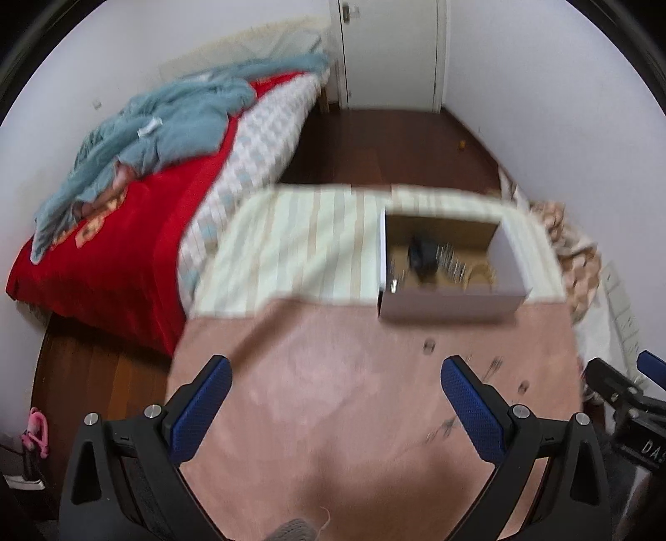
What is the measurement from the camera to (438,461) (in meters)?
0.205

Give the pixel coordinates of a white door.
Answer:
(391,50)

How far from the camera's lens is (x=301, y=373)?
27.7cm

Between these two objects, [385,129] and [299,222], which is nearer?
[299,222]

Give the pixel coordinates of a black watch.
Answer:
(421, 256)

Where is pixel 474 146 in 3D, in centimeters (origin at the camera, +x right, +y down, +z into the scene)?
(99.1, -96.1, 142.6)

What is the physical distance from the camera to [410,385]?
0.258 meters

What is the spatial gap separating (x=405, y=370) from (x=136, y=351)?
3.372 ft

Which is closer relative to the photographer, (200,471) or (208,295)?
(200,471)

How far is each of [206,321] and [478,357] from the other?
357 mm

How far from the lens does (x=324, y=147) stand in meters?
1.477

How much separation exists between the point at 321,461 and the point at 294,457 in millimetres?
30

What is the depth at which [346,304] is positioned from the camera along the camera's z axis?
322 millimetres

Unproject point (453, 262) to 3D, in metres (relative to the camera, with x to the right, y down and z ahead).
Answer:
(0.172, -0.029, 0.343)

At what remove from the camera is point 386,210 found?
1.039 ft

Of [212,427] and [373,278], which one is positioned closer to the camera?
[212,427]

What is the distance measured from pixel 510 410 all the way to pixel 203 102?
900 mm

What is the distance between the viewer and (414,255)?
342 millimetres

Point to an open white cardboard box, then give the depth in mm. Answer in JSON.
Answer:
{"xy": [452, 306], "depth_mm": 268}

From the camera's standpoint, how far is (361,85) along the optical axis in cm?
173.4

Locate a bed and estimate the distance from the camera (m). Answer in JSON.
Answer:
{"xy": [125, 233], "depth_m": 0.371}
